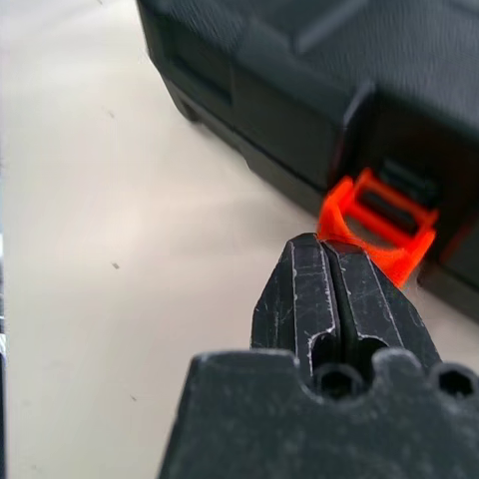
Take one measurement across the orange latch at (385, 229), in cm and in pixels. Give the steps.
Real size ≈ 2.9 cm
Edges: (328, 193), (425, 254)
Apparent size = √((425 − 328)² + (254 − 193)²) = 115 px
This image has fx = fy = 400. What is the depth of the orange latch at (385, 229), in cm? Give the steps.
Distance from the camera = focal length × real size ÷ apparent size = 400 × 2.9 ÷ 115 = 10.1 cm
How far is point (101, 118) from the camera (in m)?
0.175
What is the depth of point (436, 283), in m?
0.115
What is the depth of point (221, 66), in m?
0.114
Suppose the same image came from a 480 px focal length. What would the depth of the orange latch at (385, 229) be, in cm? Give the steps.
Distance from the camera = focal length × real size ÷ apparent size = 480 × 2.9 ÷ 115 = 12.1 cm
